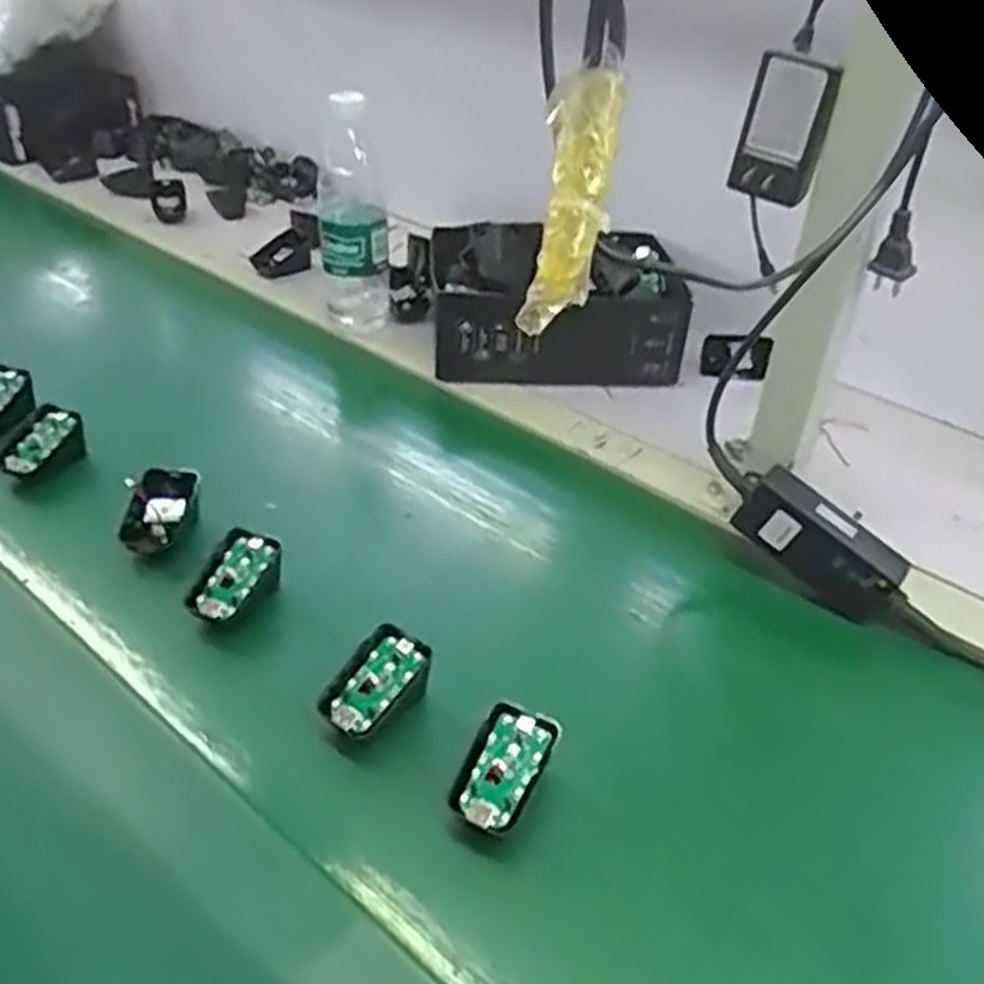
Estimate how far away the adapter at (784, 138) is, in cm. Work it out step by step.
Edges: (807, 54), (765, 201)
True size parallel to the image plane ≈ 9.3 cm
Size in the image = sqrt((807 - 765)^2 + (201 - 54)^2) = 153 px
Focal length ≈ 900 px
Distance = focal length * true size / size in the image = 900 * 9.3 / 153 = 54.7 cm
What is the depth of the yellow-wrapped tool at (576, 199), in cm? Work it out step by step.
Edges: (583, 67), (540, 335)
True size parallel to the image plane ≈ 7.5 cm
Size in the image = sqrt((583 - 540)^2 + (335 - 67)^2) = 271 px
Distance = focal length * true size / size in the image = 900 * 7.5 / 271 = 24.9 cm
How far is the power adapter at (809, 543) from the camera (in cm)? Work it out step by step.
Edges: (751, 492), (890, 602)
True size parallel to the image plane ≈ 12.5 cm
Size in the image = sqrt((890 - 751)^2 + (602 - 492)^2) = 177 px
Distance = focal length * true size / size in the image = 900 * 12.5 / 177 = 63.6 cm
